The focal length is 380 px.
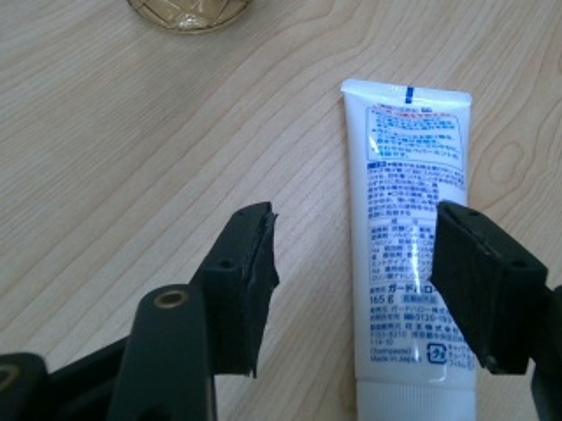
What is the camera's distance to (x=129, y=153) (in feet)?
0.581

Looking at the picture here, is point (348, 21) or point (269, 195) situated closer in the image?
point (269, 195)

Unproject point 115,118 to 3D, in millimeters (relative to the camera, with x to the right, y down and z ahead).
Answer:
(-77, -43, 183)

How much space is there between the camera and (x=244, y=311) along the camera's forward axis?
0.240 ft

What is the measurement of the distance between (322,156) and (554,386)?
0.424ft

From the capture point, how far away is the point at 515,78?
0.601 feet

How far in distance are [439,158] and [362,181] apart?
0.033 metres

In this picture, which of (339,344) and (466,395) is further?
(339,344)

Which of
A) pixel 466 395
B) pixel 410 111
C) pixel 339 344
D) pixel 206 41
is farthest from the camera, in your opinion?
pixel 206 41

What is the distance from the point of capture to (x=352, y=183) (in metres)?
0.154

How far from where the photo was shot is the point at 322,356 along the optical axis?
0.485 ft

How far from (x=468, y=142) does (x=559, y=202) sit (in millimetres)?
52

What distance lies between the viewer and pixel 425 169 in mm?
144

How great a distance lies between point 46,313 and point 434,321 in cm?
14.7

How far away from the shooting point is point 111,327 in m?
0.155

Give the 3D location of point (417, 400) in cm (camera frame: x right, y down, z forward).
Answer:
(4.2, 5.9, 11.4)

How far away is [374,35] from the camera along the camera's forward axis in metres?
0.193

